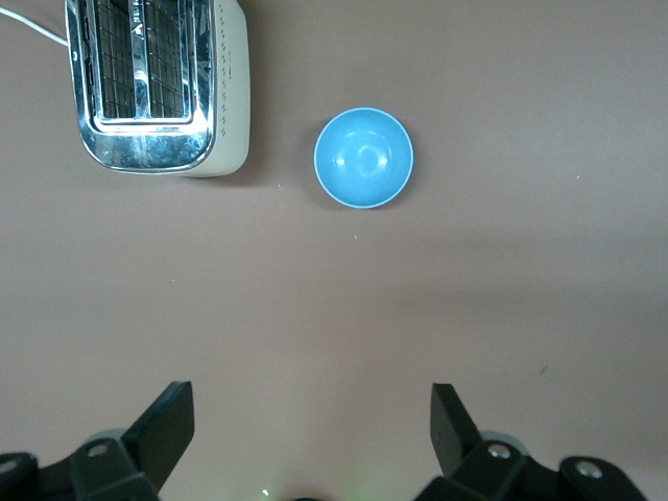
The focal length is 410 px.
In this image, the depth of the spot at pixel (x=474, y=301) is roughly 63 cm.
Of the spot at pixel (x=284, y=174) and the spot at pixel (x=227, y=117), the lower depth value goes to the spot at pixel (x=227, y=117).
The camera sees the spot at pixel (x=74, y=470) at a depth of 10 cm.
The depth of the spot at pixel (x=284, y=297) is 64 cm.
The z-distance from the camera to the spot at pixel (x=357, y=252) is 63 cm.
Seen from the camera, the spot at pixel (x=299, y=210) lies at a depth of 62 cm.
